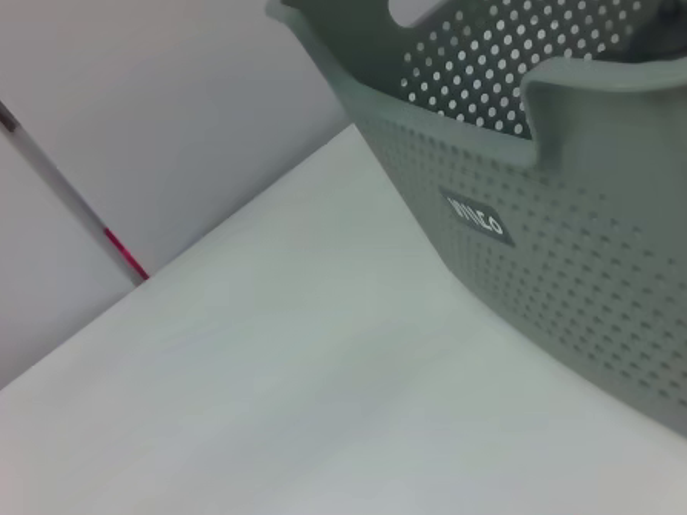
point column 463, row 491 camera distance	42.4 cm.
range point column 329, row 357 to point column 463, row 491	16.7 cm.
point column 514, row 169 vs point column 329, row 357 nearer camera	Point column 514, row 169.
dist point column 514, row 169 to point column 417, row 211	19.0 cm.
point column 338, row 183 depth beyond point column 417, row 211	24.9 cm.
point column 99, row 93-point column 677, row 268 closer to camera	Point column 677, row 268.
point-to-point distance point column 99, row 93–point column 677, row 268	60.5 cm.
